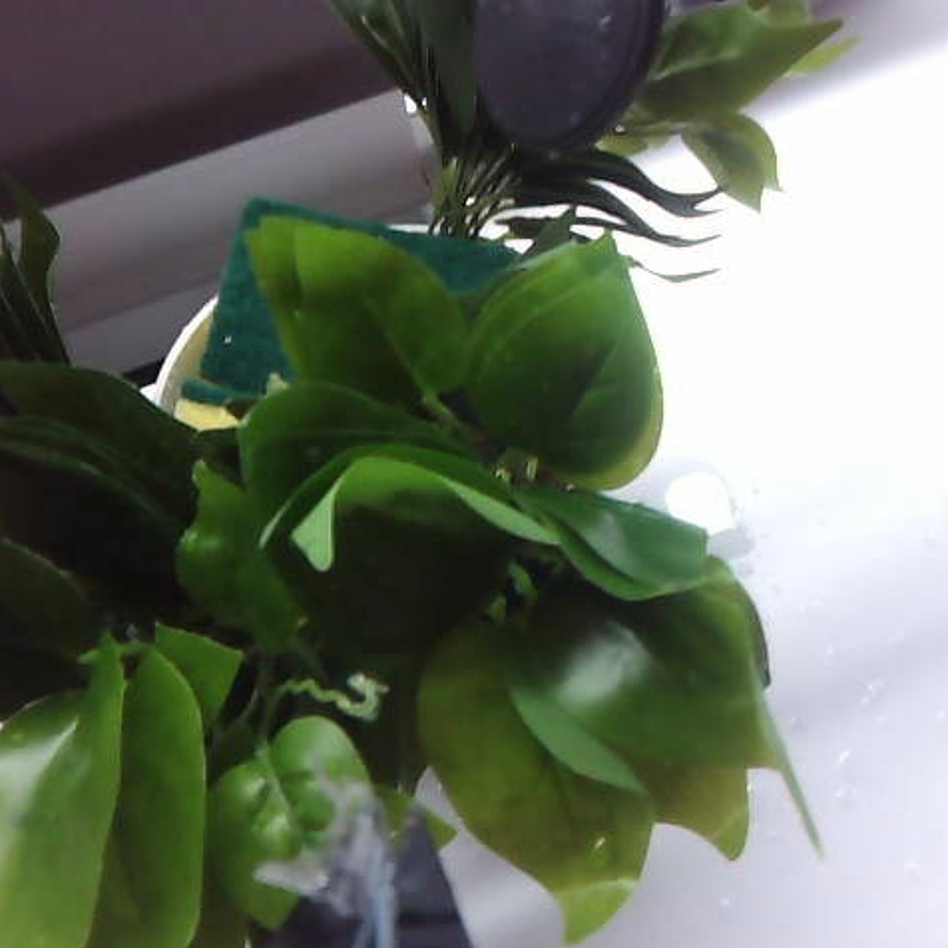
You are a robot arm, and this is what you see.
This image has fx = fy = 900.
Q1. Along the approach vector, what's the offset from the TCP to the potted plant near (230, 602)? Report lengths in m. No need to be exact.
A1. 0.08 meters

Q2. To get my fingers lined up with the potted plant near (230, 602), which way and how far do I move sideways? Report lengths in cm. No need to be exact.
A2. Left 4 centimeters

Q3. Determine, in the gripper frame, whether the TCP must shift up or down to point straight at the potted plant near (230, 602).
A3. Down

